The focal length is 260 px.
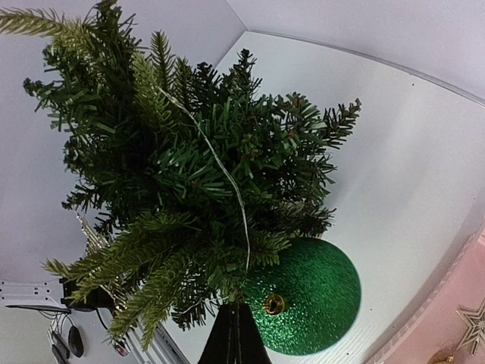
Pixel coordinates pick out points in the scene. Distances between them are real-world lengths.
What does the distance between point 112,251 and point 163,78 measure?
0.112 m

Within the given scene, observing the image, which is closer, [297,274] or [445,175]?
[297,274]

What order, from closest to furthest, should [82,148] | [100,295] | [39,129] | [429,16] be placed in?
1. [82,148]
2. [429,16]
3. [39,129]
4. [100,295]

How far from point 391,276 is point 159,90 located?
1.225ft

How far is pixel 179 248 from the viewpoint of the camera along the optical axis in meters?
0.140

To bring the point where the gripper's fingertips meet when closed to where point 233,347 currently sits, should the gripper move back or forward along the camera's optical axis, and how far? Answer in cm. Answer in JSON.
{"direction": "back", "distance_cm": 2.7}

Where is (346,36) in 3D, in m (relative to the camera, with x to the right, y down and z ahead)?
(0.228, -0.304, 0.454)

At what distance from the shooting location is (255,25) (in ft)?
2.087

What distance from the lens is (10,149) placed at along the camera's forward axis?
0.417 metres

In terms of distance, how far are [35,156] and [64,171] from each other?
85 mm

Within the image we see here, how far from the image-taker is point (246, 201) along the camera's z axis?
0.464 feet

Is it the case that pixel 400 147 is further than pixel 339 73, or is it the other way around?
pixel 339 73

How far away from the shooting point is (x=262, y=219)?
150 millimetres

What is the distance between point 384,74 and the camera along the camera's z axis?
41.1 centimetres

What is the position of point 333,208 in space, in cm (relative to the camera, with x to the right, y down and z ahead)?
(15.4, 4.2, 39.6)

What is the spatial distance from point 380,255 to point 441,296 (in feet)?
0.383

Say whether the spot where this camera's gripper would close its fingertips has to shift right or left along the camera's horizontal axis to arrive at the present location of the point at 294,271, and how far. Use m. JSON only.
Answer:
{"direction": "right", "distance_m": 0.031}

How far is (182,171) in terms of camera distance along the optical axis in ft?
0.489

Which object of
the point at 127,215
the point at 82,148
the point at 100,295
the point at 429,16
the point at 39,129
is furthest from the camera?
the point at 100,295

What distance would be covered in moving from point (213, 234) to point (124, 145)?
7.3 centimetres

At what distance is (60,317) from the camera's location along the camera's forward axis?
0.707 metres

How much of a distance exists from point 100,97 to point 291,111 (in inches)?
3.87

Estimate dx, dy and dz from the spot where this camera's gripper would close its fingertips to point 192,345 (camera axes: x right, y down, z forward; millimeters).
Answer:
(-89, 270, 350)

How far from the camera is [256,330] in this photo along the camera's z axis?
73 mm

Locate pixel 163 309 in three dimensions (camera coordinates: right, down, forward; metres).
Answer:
(-0.047, 0.081, 0.149)

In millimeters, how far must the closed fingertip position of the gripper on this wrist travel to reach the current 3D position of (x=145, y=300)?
40

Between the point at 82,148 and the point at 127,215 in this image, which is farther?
the point at 127,215
